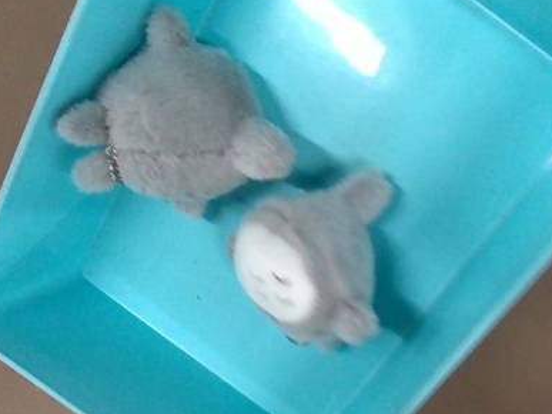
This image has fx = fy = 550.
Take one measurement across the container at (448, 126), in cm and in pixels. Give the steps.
Real span ≈ 24.4 cm
Edges: (72, 16), (495, 322)
Span in the image = √((495 - 72)² + (322 - 16)²) = 522 px
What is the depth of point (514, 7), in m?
0.276
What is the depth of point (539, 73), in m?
0.312
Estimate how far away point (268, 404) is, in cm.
41.5
